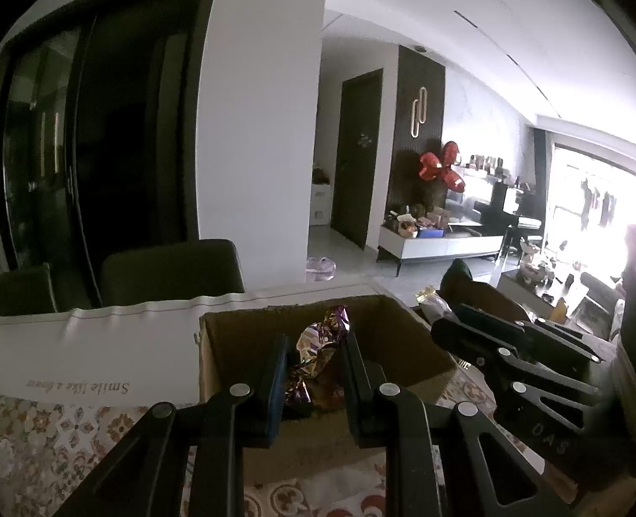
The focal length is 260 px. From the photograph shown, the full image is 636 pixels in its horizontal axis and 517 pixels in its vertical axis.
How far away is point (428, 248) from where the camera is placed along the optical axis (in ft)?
7.736

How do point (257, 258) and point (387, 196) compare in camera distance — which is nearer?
point (257, 258)

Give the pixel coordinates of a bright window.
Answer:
[601, 208]

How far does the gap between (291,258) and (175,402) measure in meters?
1.206

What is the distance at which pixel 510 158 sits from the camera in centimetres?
290.0

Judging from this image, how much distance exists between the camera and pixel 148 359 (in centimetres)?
35.4

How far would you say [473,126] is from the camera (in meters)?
2.489

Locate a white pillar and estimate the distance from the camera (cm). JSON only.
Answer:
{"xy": [258, 148], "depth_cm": 116.2}

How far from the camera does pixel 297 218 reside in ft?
4.570

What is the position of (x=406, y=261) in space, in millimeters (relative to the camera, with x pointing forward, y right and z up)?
(2352, 833, -21)

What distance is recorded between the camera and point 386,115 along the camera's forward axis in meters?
2.257

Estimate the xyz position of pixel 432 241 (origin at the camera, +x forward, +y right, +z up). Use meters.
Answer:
(2.350, 1.111, 0.171)

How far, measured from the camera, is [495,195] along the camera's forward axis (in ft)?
9.648

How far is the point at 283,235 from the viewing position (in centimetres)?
140.2

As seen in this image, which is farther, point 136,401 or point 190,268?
point 190,268

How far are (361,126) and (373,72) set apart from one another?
697 mm

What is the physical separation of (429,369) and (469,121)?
10.867 feet

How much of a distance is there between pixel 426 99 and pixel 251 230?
2218 mm

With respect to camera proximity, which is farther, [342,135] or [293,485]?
[342,135]
